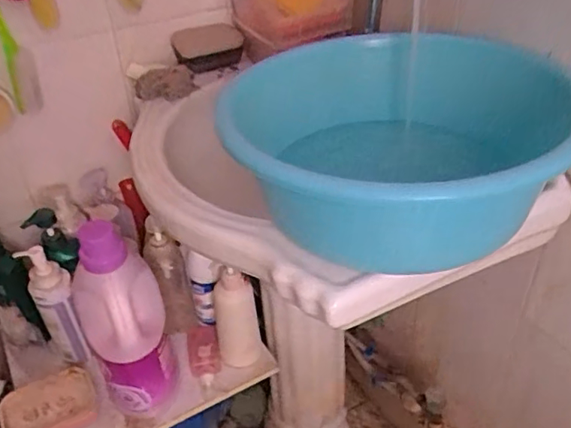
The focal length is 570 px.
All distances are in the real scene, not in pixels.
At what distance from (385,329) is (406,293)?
60.0cm

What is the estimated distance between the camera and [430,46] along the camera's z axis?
2.135ft

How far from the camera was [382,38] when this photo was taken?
66.9 centimetres

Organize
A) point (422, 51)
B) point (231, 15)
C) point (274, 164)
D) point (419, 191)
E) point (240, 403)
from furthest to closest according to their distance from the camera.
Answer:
point (240, 403)
point (231, 15)
point (422, 51)
point (274, 164)
point (419, 191)

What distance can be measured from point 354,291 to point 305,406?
1.992 feet

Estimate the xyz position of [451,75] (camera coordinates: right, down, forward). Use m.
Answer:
(0.193, -0.161, 0.660)

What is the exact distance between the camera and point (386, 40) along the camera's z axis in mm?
672

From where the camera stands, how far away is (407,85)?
682 mm

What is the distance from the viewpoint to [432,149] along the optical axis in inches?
27.37

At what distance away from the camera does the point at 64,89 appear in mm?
887

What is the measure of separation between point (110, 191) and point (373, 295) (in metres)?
0.614

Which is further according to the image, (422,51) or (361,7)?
(361,7)

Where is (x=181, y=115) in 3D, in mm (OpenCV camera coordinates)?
(-156, -148, 855)

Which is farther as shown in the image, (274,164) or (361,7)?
(361,7)

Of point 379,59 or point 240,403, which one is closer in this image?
point 379,59

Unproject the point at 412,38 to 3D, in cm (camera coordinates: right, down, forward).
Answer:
(14.8, -20.5, 66.4)

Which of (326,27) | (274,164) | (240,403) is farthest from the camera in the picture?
(240,403)

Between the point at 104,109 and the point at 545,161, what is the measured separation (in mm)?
697

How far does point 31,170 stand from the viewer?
93.9 cm

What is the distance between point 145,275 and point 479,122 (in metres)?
0.484

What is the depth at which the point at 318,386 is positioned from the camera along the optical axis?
3.396ft

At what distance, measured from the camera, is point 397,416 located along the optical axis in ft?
4.035

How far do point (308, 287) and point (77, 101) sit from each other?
0.550 metres
